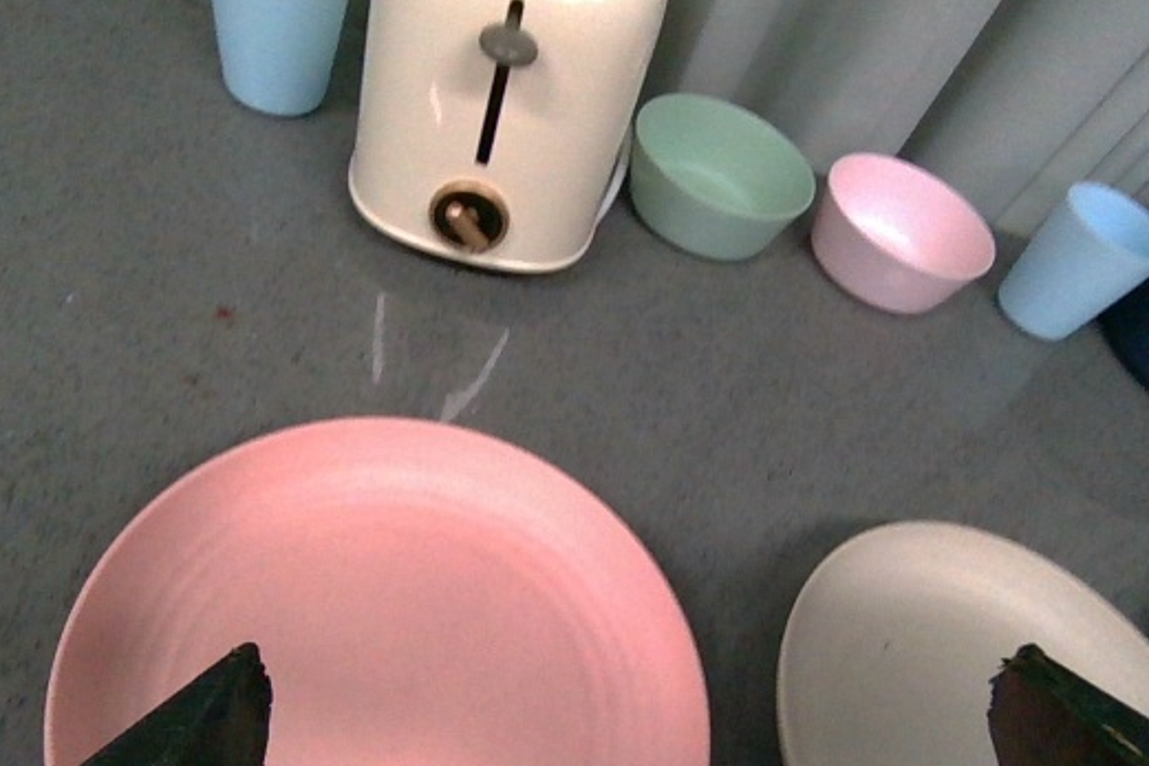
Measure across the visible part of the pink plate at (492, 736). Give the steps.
Actual span ≈ 22.0 cm
Opposite edges: (47, 715), (706, 715)
Span in the image = 706 − 47 = 659 px
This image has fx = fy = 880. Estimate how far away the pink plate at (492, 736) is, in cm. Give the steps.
Depth = focal length × actual span / span in the image = 880 × 22.0 / 659 = 29.4 cm
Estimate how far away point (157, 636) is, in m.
0.310
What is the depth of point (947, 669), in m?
0.396
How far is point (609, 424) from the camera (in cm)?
44.2
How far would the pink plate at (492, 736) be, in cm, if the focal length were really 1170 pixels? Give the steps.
Depth = focal length × actual span / span in the image = 1170 × 22.0 / 659 = 39.1 cm
